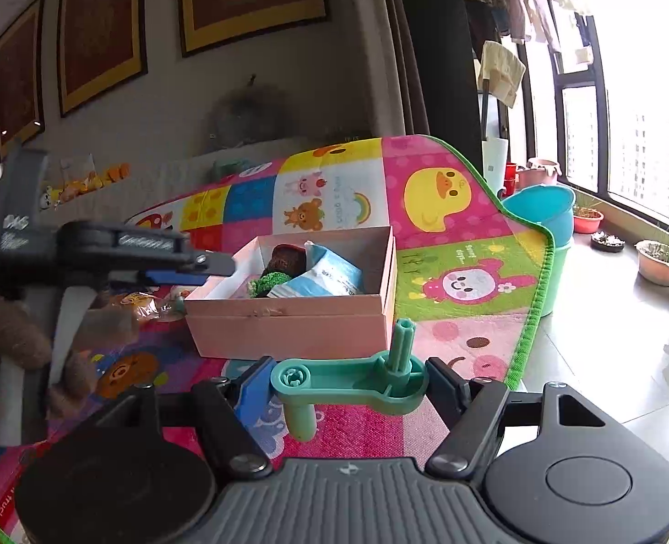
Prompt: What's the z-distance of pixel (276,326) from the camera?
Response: 30.0 cm

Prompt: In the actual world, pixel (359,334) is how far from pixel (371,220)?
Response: 31.5 cm

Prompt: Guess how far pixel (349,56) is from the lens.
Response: 121.6 cm

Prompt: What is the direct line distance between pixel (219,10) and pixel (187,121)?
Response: 56.0 cm

